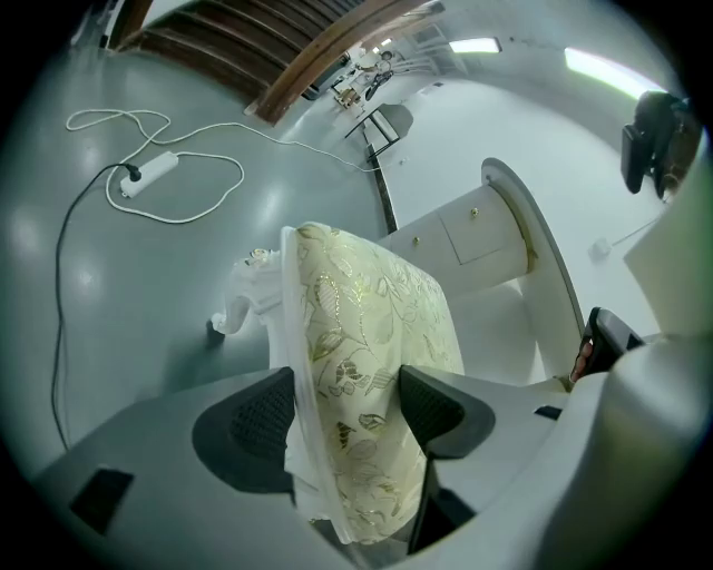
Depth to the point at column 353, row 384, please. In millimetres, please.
Roughly 79 mm.
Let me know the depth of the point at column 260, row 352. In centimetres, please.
Roughly 40.4 cm.
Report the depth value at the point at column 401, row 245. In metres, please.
Around 0.644 m.
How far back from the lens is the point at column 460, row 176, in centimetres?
About 111.6 cm from the camera.
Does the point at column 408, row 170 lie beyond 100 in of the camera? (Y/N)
N
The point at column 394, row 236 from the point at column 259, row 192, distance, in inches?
Roughly 23.1 in in a straight line.
